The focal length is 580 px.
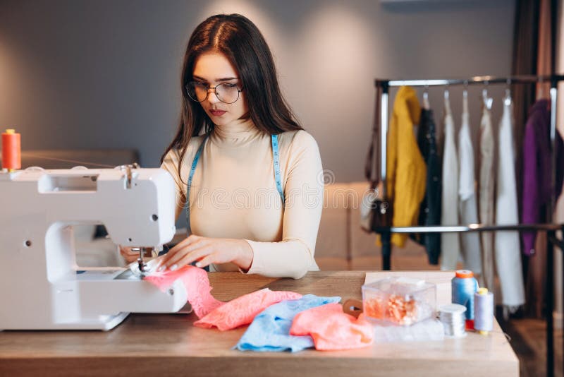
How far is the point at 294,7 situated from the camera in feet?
12.4

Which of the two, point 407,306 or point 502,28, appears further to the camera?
point 502,28

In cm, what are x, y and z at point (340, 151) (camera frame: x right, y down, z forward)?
(40, -25, 393)

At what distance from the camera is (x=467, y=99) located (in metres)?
3.82

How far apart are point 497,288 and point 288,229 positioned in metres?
2.47

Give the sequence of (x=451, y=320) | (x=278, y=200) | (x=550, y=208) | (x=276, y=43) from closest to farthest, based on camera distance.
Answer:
(x=451, y=320) < (x=278, y=200) < (x=550, y=208) < (x=276, y=43)

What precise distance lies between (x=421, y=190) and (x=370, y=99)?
1.12 metres

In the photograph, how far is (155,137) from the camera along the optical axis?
403 centimetres

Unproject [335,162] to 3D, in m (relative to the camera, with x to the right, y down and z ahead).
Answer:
(0.37, -0.18, 3.93)

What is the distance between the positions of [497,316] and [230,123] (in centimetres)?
271

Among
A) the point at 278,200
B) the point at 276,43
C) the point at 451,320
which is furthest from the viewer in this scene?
the point at 276,43

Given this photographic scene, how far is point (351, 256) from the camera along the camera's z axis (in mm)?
3865

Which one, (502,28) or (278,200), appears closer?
(278,200)

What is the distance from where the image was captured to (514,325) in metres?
3.66

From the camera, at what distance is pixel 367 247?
3865mm

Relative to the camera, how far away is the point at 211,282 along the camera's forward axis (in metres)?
1.59

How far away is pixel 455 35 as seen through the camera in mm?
3855

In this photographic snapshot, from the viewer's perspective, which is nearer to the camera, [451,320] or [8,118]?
[451,320]

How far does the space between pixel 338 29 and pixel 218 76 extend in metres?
2.35

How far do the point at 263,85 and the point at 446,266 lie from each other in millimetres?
1694

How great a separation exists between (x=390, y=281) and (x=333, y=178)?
275 cm

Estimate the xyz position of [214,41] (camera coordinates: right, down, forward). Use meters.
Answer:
(-0.20, -0.44, 1.71)

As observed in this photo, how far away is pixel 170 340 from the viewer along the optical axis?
1.16 metres
